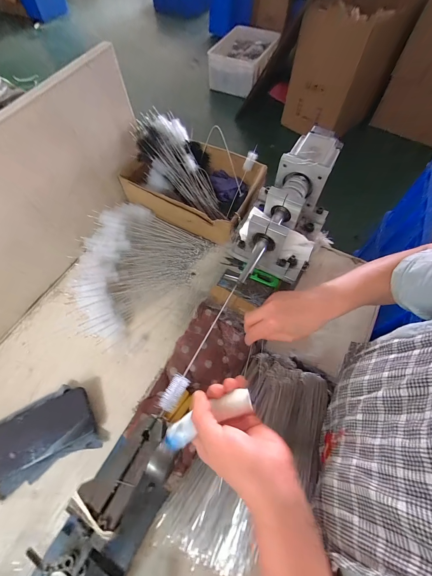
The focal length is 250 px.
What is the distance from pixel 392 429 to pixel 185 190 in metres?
0.530

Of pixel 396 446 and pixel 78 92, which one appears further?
pixel 78 92

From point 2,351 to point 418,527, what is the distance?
62.3 centimetres

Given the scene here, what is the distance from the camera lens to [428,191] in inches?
28.64

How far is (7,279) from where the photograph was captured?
0.455 metres

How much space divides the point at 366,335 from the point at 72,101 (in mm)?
654

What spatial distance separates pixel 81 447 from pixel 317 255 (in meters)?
0.566

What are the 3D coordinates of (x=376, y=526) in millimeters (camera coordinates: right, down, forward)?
(125, 185, 197)

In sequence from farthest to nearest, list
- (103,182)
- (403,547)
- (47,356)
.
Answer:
(103,182) > (47,356) > (403,547)

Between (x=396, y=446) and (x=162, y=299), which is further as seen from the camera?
(x=162, y=299)

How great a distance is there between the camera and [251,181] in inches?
23.38

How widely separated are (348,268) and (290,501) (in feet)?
1.496

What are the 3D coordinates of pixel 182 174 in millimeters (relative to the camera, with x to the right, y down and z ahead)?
(-75, -254, 569)

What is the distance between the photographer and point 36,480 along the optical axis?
0.391 metres

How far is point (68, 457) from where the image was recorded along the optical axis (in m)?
0.401

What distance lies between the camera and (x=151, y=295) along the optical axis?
1.706 feet

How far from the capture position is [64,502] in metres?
0.382

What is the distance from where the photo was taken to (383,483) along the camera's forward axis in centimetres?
20.8

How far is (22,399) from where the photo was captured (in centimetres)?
44.8

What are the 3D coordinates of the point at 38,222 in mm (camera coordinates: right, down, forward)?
(-314, -116, 451)

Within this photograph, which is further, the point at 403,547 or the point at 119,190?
the point at 119,190

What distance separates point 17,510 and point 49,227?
1.473 feet

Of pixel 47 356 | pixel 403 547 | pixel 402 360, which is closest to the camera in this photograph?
pixel 403 547
